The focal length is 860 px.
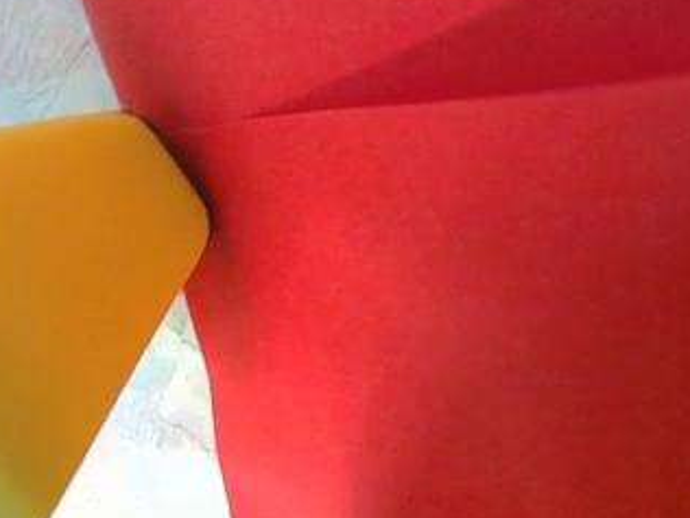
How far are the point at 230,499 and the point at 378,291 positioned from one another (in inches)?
2.06

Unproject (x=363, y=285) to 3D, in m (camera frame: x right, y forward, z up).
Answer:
(0.002, 0.072, -0.002)

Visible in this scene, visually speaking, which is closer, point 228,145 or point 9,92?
point 228,145

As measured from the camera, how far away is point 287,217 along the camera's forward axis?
78mm

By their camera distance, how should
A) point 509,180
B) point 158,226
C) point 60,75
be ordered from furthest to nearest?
1. point 60,75
2. point 158,226
3. point 509,180

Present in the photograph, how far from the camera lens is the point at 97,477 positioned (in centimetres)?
16.3

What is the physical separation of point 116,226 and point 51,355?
0.046ft

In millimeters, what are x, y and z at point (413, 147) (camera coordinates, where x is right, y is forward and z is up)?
(5, 62, 8)

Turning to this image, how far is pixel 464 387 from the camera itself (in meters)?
0.067

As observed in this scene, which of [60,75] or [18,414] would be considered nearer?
[18,414]

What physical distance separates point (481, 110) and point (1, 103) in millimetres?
93

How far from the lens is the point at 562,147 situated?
52 mm

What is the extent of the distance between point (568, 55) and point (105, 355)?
4.5cm

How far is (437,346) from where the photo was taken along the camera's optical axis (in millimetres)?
67

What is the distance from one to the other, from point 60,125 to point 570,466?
52mm

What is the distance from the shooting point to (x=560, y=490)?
62 millimetres

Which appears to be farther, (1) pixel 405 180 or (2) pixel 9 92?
(2) pixel 9 92

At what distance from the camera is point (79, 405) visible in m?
0.069

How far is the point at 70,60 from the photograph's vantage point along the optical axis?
0.340 feet

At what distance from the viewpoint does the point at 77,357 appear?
70mm

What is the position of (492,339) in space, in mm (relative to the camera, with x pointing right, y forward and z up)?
(11, 62, -6)

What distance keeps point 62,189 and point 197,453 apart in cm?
5.5

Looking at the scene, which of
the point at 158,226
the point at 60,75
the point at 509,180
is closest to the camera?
the point at 509,180
